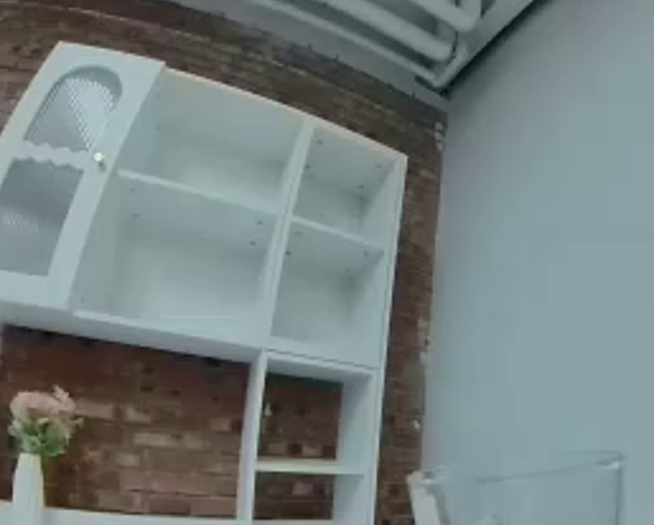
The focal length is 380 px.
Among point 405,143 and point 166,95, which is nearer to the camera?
point 166,95

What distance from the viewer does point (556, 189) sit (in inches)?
39.00

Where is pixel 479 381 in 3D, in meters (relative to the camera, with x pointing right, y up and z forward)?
(0.441, -0.338, 1.029)

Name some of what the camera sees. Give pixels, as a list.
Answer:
- cup (530, 518)

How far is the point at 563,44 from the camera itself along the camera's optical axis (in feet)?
3.84

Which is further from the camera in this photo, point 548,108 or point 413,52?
point 413,52

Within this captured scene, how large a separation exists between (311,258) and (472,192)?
0.66m

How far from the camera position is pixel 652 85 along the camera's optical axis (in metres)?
0.77

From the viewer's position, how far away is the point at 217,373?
3.653ft

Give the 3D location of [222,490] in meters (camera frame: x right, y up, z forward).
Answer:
(-0.330, -0.613, 0.987)

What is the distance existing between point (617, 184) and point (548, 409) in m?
0.59

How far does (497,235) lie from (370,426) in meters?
0.73

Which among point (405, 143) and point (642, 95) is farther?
point (405, 143)

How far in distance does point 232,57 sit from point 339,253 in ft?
3.17

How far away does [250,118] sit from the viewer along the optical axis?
115.3 cm

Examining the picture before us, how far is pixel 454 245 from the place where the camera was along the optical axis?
4.591ft

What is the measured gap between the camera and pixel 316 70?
1669 mm

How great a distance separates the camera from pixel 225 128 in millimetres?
1202
